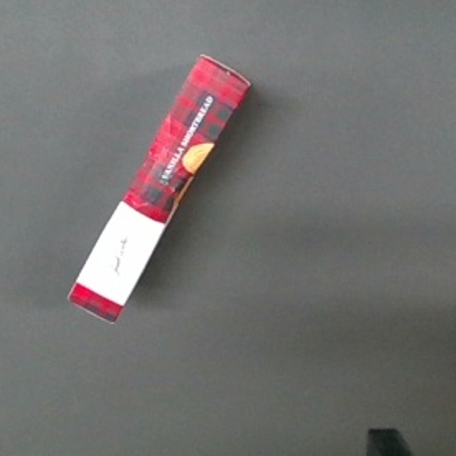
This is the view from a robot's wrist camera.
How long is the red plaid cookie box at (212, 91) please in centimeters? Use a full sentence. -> At its longest, the red plaid cookie box at (212, 91) measures roughly 21.5cm.
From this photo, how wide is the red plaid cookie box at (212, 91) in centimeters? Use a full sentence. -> A gripper closing on the red plaid cookie box at (212, 91) needs an opening of about 3.7cm.
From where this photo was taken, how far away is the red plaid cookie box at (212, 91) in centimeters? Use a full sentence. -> From where the picture was taken, the red plaid cookie box at (212, 91) is about 46.2cm away.
